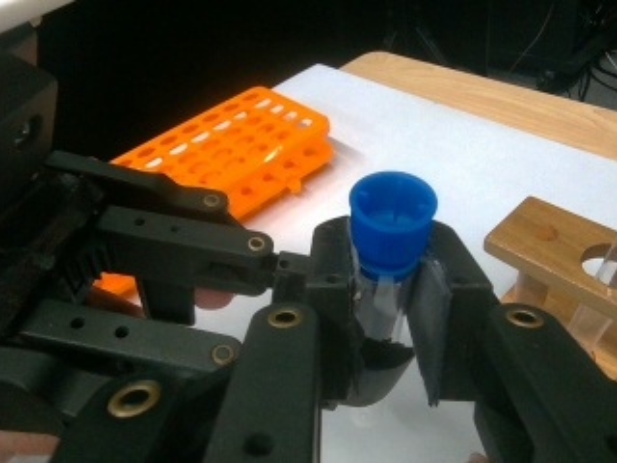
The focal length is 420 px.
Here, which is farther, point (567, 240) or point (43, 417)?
point (567, 240)

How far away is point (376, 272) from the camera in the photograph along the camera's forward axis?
0.09 meters

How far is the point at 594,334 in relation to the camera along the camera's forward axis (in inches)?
6.88

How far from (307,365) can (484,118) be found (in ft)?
1.25

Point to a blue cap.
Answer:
(394, 224)

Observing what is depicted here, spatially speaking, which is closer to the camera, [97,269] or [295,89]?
[97,269]

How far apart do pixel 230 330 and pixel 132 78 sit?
789 millimetres

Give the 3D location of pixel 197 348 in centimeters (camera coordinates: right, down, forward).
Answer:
(-2.6, 2.8, 10.1)

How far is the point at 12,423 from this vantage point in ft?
0.32

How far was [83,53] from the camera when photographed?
0.81 meters

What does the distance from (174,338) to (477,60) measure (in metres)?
1.56

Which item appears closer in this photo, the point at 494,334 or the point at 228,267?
the point at 494,334

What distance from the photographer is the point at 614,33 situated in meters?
1.48

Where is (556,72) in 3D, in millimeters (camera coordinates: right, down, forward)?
(863, -555, 1391)

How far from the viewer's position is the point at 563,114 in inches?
15.20

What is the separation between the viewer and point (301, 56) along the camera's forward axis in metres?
1.26

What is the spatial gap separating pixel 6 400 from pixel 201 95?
40.94 inches

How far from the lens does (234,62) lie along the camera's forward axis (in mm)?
1088
